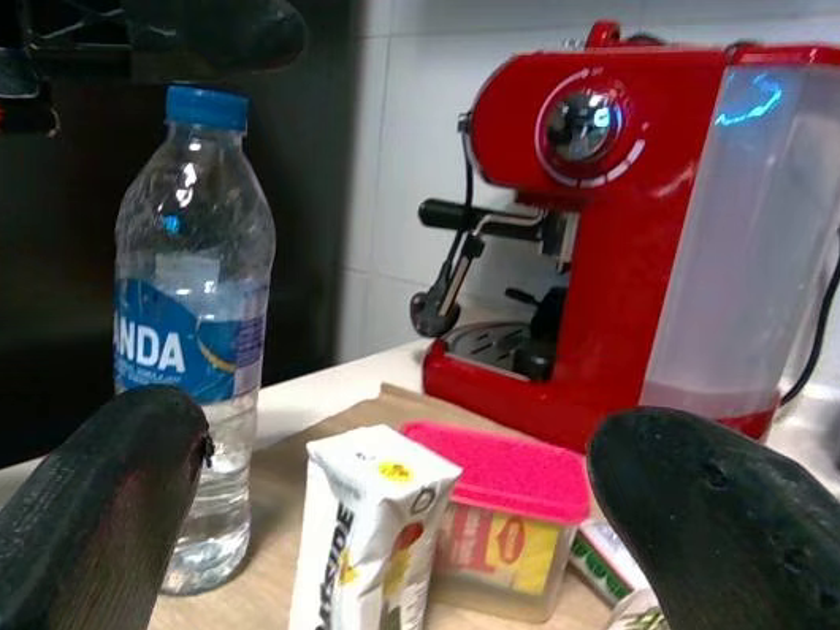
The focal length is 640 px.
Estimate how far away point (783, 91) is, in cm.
35.4
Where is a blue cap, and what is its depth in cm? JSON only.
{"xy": [214, 110], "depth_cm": 23.4}
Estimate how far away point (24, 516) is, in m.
0.063
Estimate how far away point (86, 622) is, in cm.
6.2
